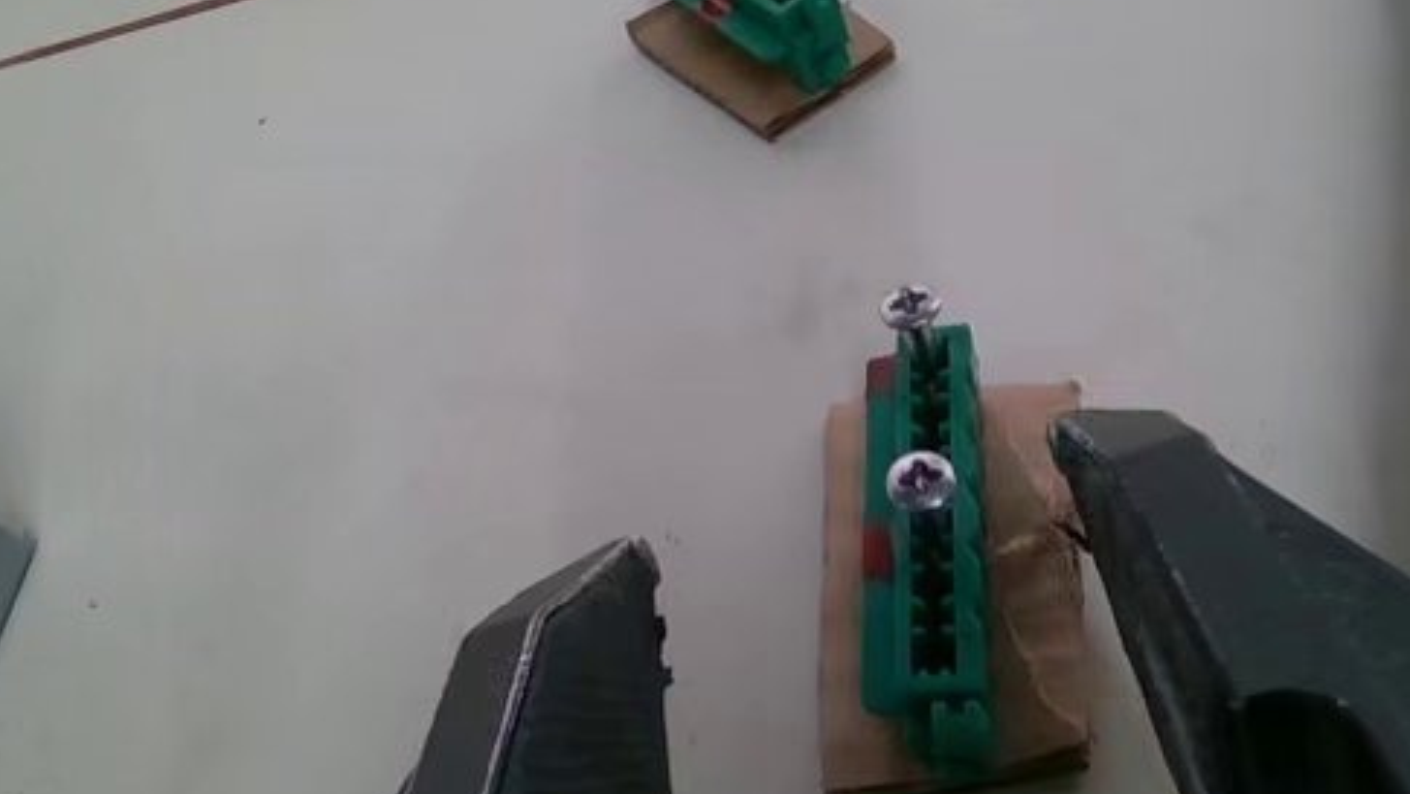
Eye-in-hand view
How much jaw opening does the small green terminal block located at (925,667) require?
1.1 centimeters
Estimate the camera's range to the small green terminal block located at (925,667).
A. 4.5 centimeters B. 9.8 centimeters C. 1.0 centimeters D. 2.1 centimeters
B
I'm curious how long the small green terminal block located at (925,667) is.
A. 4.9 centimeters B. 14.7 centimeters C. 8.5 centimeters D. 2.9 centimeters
A
